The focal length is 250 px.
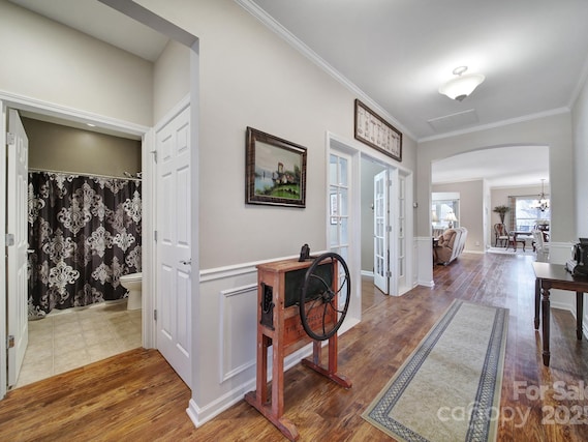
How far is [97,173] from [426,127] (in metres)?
4.92

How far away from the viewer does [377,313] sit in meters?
3.20

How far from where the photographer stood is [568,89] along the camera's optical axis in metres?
2.89

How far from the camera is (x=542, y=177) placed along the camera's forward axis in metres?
8.61

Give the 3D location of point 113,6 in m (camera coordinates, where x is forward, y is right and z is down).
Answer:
(1.24, -0.90, -1.07)

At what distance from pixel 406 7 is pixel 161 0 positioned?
1583 millimetres

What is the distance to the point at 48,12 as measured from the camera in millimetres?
1799

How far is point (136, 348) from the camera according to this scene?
230 centimetres

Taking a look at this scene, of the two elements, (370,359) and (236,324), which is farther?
(370,359)

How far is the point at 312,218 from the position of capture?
2234mm

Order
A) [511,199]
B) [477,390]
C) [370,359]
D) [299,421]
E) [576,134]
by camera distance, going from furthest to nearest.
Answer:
1. [511,199]
2. [576,134]
3. [370,359]
4. [477,390]
5. [299,421]

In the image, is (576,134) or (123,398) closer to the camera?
(123,398)

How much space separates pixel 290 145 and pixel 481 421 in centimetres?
215

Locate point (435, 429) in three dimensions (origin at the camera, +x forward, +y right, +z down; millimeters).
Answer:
(1430, 792, 1167)

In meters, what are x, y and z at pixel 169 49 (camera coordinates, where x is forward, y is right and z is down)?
(2.09, -1.05, -1.44)

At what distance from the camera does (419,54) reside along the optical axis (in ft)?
7.50

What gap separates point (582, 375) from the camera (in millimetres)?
1928

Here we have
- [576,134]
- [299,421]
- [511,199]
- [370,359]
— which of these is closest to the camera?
[299,421]

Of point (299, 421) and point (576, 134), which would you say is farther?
point (576, 134)

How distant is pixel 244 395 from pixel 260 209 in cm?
127

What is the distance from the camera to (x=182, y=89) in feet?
6.21

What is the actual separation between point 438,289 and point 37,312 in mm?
5605

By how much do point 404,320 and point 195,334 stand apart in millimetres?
2430
